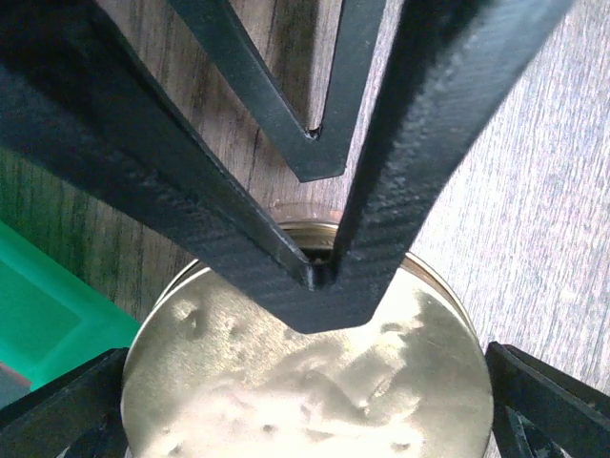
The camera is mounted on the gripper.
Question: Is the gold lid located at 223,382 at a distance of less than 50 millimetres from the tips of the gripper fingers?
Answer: Yes

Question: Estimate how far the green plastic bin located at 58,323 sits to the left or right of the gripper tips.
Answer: Close to 74 millimetres left.

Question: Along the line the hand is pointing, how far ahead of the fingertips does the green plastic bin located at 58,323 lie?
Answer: About 15 millimetres.

